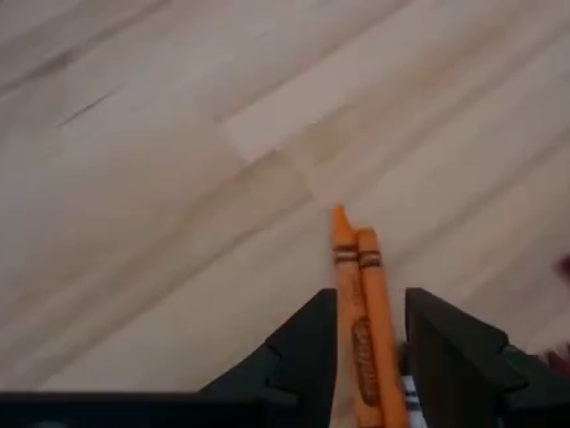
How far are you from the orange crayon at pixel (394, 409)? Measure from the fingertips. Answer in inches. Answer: Around 2 inches, I'd say.
